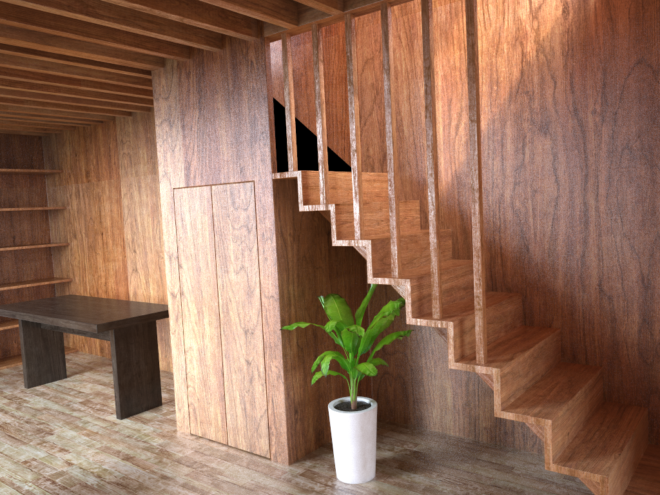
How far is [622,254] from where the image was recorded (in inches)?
110

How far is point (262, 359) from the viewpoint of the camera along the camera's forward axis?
3184 millimetres

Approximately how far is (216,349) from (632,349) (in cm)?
226

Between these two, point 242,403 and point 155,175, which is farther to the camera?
point 155,175

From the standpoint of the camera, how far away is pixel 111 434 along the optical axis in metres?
3.70

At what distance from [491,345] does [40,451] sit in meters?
2.77

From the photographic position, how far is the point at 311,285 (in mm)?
3275

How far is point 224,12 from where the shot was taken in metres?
2.80

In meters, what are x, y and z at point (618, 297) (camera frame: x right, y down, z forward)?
(1.37, 0.23, 2.81)

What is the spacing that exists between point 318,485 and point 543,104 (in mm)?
2258

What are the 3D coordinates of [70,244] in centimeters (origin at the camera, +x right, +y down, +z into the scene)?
(-281, -6, 598)

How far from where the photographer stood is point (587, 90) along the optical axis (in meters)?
2.81

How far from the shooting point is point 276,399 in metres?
3.14

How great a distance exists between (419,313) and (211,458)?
5.13ft

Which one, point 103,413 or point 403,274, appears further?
point 103,413

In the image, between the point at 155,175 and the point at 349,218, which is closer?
the point at 349,218

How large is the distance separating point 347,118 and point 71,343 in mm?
4265

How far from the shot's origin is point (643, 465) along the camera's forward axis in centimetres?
257

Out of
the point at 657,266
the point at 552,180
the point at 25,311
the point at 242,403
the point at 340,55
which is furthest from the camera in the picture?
the point at 25,311

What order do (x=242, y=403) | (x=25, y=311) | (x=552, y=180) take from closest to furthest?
(x=552, y=180)
(x=242, y=403)
(x=25, y=311)

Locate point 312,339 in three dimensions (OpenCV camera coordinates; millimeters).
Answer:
(-156, 512, 3283)

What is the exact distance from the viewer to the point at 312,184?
9.70 ft

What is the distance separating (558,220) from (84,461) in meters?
2.98
